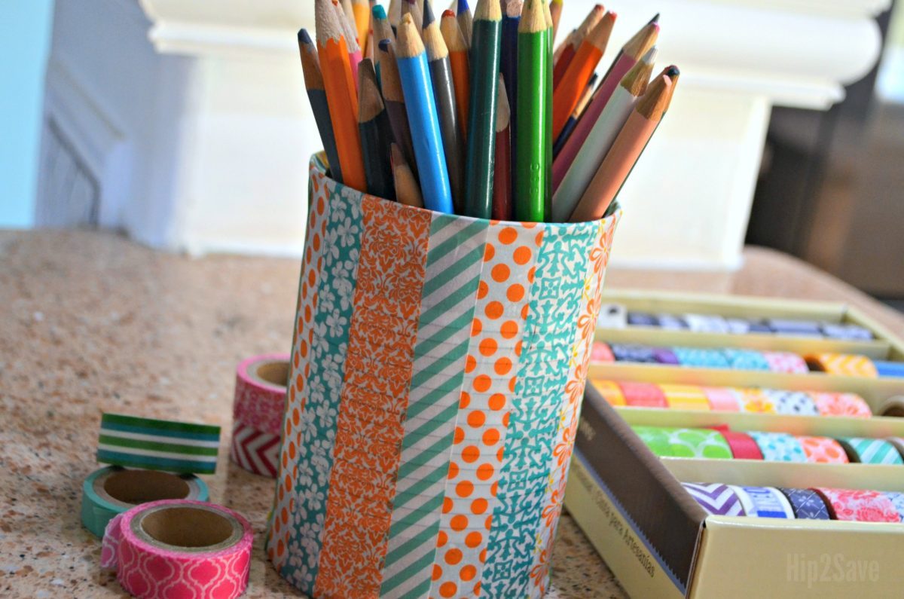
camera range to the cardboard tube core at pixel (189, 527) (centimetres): 48.7
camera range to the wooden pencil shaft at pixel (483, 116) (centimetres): 44.2
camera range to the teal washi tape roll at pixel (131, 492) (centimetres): 52.1
